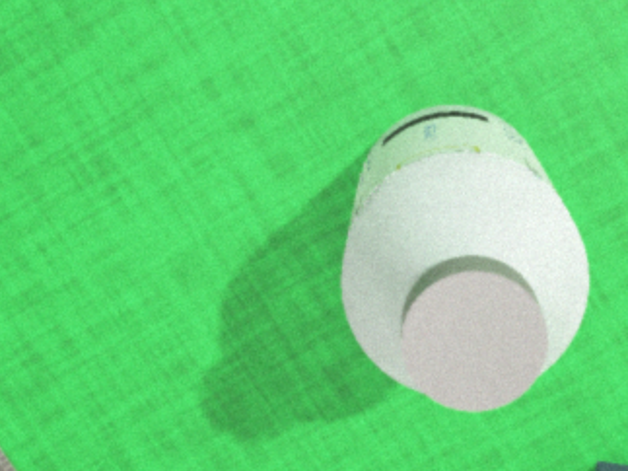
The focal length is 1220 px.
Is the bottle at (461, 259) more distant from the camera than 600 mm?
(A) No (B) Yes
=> A
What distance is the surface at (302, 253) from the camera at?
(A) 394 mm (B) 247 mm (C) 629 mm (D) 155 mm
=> A
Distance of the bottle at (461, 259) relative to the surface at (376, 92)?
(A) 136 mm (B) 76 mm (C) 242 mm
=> A
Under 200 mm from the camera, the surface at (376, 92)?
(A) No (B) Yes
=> A
